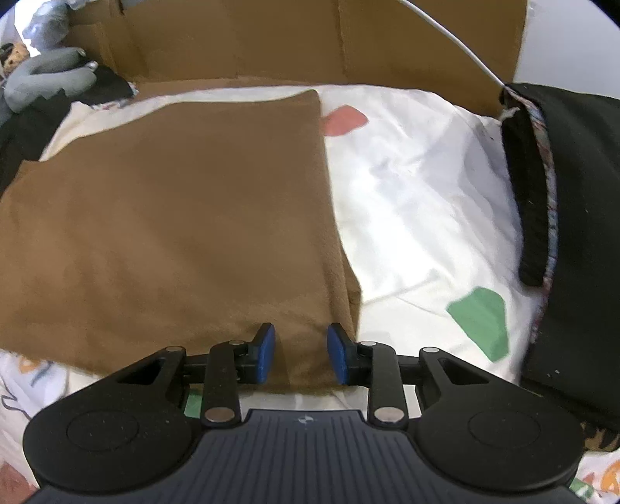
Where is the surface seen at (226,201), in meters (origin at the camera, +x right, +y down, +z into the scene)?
(-0.067, -0.050, 0.221)

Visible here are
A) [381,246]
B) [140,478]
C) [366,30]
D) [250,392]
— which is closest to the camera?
[140,478]

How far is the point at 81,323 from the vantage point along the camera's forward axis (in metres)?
0.17

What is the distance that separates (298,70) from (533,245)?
0.42m

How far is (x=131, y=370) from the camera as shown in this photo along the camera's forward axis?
7.1 centimetres

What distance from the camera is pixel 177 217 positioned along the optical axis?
219 millimetres

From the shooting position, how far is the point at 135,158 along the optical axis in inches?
11.08

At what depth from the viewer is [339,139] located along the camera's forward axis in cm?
26.9

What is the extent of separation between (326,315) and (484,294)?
10.7 centimetres

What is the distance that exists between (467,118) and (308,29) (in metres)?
0.27

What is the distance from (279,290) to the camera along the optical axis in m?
0.18

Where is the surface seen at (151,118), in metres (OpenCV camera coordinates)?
(-0.224, -0.204, 0.325)

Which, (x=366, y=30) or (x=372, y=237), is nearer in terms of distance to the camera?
(x=372, y=237)

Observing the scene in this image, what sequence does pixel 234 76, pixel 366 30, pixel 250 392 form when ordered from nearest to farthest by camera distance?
pixel 250 392 < pixel 366 30 < pixel 234 76

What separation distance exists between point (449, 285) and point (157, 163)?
0.982ft

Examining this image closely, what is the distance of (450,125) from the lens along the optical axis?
0.26m

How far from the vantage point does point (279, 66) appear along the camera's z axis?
39.8 centimetres

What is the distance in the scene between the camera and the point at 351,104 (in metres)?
0.31

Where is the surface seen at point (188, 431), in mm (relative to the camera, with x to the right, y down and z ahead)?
(-25, 35, 49)

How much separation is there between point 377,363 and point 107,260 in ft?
0.76

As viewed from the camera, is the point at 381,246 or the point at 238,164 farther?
the point at 238,164

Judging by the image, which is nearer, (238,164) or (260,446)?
(260,446)

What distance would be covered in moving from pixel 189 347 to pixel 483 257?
8.17 inches
